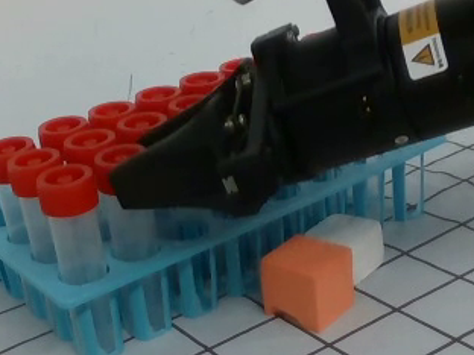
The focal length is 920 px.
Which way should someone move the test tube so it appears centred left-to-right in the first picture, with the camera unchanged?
right
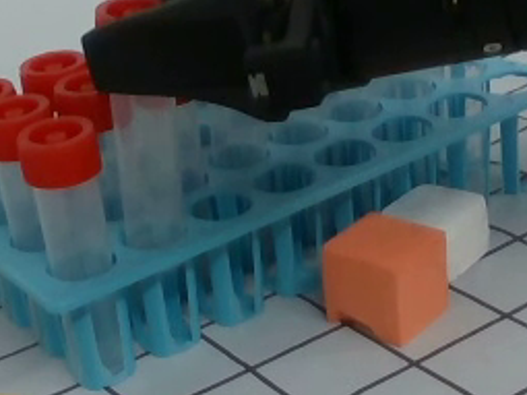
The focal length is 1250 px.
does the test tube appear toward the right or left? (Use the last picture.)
left
